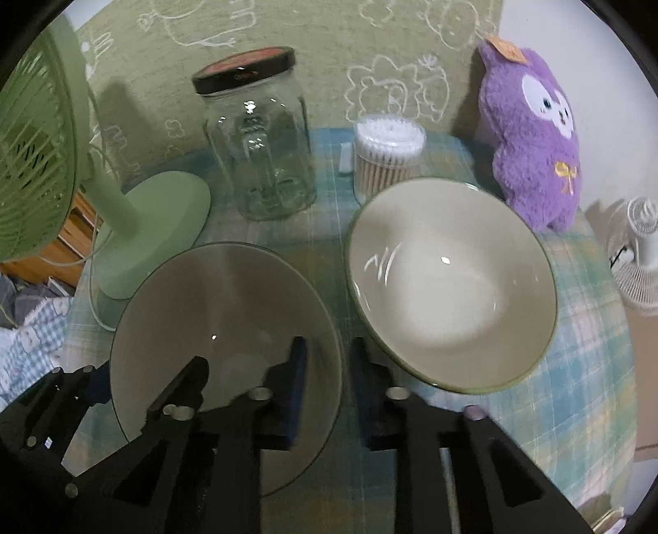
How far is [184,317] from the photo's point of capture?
0.139 metres

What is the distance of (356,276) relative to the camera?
113 millimetres

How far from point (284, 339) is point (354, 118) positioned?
266 mm

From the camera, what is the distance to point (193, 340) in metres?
0.145

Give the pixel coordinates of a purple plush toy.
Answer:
(534, 131)

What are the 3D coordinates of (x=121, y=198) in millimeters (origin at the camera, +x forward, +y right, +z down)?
(181, -207, -83)

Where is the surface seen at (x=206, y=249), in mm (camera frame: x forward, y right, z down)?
(128, -67, -17)

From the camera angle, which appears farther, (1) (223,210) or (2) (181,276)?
(1) (223,210)

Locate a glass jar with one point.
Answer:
(259, 156)

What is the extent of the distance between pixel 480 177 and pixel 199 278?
30.2cm

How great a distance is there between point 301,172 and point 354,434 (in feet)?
0.625

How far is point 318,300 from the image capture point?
11.3cm

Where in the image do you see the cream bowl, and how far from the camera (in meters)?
[448,283], 0.156 meters

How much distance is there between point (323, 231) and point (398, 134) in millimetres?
102

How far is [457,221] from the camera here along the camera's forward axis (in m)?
0.145

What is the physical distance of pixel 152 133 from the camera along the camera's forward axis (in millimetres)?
235

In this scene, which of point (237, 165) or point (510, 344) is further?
point (237, 165)

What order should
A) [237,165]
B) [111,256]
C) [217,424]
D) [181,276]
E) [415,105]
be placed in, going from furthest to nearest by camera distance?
[415,105]
[111,256]
[237,165]
[181,276]
[217,424]

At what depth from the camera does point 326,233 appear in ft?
0.694

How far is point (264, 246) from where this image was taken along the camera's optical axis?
21.0cm
